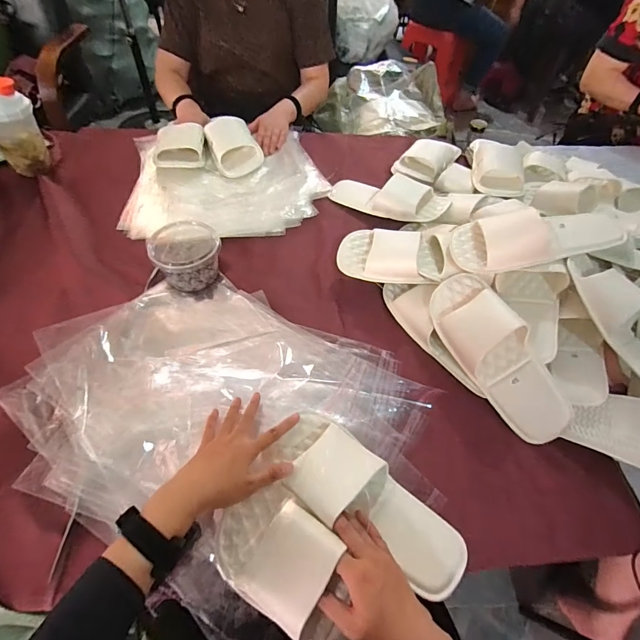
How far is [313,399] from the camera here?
568 mm

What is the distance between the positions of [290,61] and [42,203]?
0.713m

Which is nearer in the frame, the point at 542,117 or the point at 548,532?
the point at 548,532

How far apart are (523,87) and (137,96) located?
2.083 m

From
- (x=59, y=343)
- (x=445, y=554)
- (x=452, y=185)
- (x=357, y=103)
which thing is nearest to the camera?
(x=445, y=554)

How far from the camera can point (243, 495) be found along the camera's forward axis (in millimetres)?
440

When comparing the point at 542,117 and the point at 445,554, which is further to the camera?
the point at 542,117

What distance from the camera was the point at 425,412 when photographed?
55.8 centimetres

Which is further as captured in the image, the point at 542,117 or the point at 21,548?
the point at 542,117

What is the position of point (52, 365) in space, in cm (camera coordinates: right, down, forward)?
(-38.5, 6.5, 56.7)

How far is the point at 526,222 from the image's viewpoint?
548mm

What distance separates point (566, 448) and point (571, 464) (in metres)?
0.021

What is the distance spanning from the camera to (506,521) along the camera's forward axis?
1.644 feet

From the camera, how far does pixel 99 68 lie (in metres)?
1.867

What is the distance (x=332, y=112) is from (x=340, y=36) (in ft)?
2.400

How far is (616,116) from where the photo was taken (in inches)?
39.97

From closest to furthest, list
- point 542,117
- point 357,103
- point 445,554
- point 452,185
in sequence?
point 445,554, point 452,185, point 357,103, point 542,117

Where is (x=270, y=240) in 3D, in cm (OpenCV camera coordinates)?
(-9.7, -15.9, 75.4)

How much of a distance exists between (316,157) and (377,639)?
881 mm

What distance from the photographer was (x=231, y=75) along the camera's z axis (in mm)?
1026

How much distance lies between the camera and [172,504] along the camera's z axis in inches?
15.79

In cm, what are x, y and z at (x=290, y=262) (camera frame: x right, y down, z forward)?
(-5.5, -11.0, 72.2)

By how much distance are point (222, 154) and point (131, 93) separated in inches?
64.31
